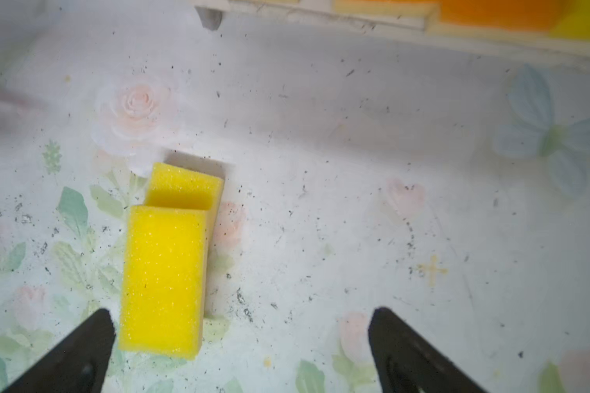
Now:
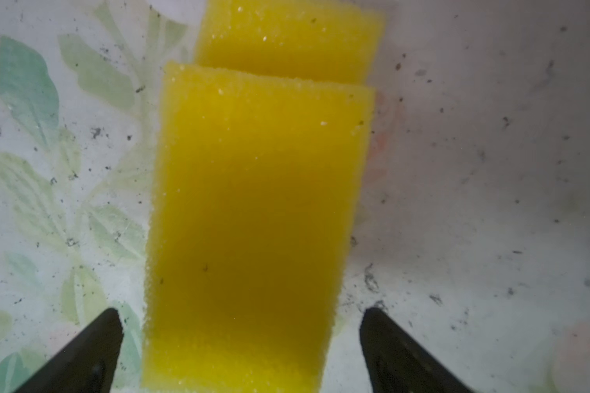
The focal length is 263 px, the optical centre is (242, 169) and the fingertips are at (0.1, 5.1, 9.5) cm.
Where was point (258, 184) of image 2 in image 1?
[164, 250]
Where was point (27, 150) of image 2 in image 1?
[70, 239]
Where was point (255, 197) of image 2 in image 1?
[163, 255]
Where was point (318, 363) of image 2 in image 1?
[194, 333]
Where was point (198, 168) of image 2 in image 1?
[142, 244]
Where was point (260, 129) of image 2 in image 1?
[164, 229]
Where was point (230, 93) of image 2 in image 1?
[153, 216]
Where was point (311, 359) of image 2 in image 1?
[189, 331]
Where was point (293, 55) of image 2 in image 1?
[184, 195]
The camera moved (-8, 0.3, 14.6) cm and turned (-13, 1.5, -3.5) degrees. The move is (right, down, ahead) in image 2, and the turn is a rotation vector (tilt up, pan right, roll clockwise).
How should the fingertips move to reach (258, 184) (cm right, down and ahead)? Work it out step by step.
Same point in image 1: (164, 250)
Lens distortion: small
Without the rotation = (164, 250) rotated by (13, -1.5, 3.5) degrees = (157, 183)
Parallax in x = 157 - 258 = -101 px
Pixels from centre = 157 - 242 = -85 px
Depth = (focal length · move right - pixels from centre · move ahead) / parallax = (263 · (-8) - (-85) · 14.6) / (-101) = (-2104 - (-1241)) / (-101) = -863 / (-101) = 8.5 cm
Right of the camera = (x - centre x) · depth / focal length = (258 - 242) · 8.5 / 263 = 0.5 cm
Down from the camera = (y - centre y) · depth / focal length = (184 - 169) · 8.5 / 263 = 0.5 cm
Offset = (right, down, depth) - fingertips = (0.5, 0.5, 8.5) - (0.1, 5.1, 9.5) = (0.4, -4.6, -1.0) cm
Between the fingers? no
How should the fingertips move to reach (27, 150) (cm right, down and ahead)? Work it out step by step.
Same point in image 1: (70, 239)
Lens distortion: small
Without the rotation = (70, 239) rotated by (13, -1.5, 3.5) degrees = (63, 168)
Parallax in x = 63 - 27 = 36 px
Pixels from centre = 63 - 242 = -179 px
Depth = (focal length · move right - pixels from centre · move ahead) / parallax = (263 · (-8) - (-179) · 14.6) / 36 = (-2104 - (-2613.4)) / 36 = 509.4 / 36 = 14.1 cm
Right of the camera = (x - centre x) · depth / focal length = (27 - 242) · 14.1 / 263 = -11.5 cm
Down from the camera = (y - centre y) · depth / focal length = (150 - 169) · 14.1 / 263 = -1.0 cm
Offset = (right, down, depth) - fingertips = (-11.5, -1.0, 14.1) - (0.1, 5.1, 9.5) = (-11.6, -6.1, 4.6) cm
Between the fingers? no
